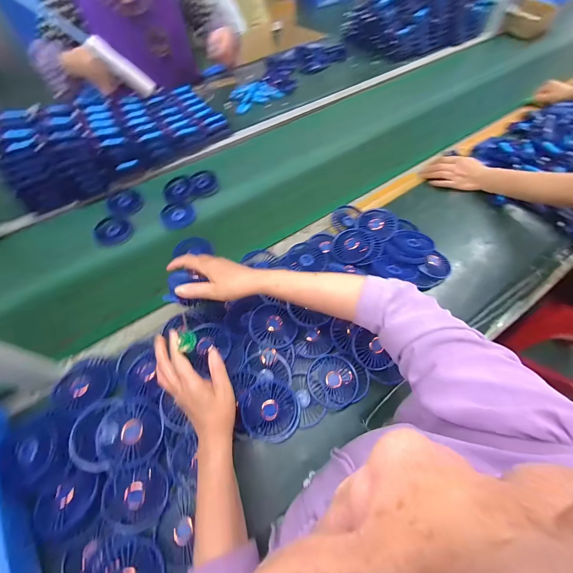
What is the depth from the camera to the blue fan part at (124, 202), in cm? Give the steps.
Edge pixels: (105, 202), (144, 202)
Actual size across the view ~ 10.0 cm
Apparent size = 144 - 105 = 39 px
Focal length ~ 280 px
Distance from the camera = focal length * actual size / apparent size = 280 * 10.0 / 39 = 71.8 cm
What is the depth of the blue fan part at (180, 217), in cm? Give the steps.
Edge pixels: (160, 217), (196, 217)
Actual size across the view ~ 9.4 cm
Apparent size = 196 - 160 = 36 px
Distance from the camera = focal length * actual size / apparent size = 280 * 9.4 / 36 = 73.1 cm
